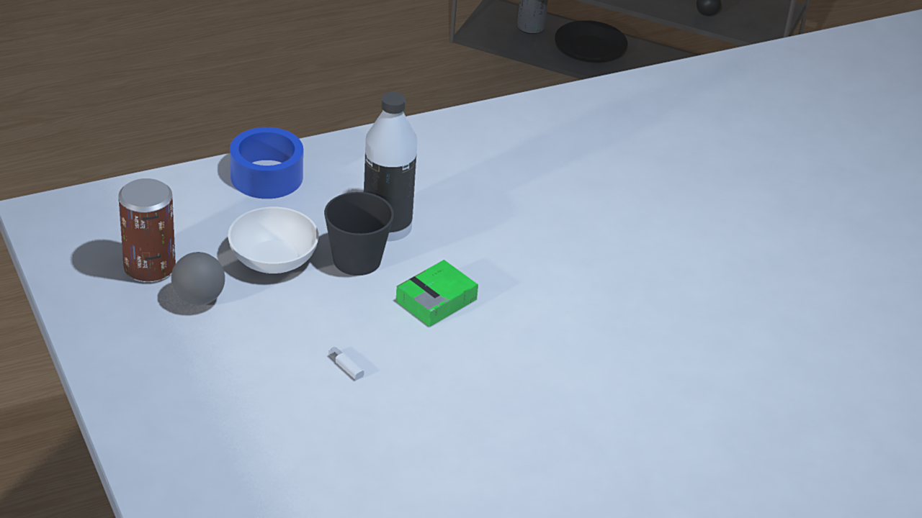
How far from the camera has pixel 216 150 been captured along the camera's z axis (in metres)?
3.713

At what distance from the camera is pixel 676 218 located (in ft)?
7.918

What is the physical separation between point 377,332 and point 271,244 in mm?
213

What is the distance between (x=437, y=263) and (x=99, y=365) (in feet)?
1.465

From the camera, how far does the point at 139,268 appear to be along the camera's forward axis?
2220mm

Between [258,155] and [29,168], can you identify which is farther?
[29,168]

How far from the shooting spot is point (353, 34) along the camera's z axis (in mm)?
4091

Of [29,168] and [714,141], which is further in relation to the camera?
[29,168]

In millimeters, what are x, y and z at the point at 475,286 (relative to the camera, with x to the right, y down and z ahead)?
(19, 35, 2237)

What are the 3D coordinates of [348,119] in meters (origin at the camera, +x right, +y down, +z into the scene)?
(-0.243, -0.304, 3.830)

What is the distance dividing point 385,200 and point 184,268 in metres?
0.277

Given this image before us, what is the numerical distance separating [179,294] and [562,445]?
51.1cm

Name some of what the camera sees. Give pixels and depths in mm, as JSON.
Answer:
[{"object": "box", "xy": [436, 293], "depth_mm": 2219}, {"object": "cup", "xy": [358, 231], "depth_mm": 2309}]

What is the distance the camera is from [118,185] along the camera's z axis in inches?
94.00

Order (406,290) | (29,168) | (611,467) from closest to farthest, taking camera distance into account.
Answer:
1. (611,467)
2. (406,290)
3. (29,168)

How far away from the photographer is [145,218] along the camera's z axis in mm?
2167

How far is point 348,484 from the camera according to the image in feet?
6.549

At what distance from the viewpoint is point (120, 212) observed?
2184 mm
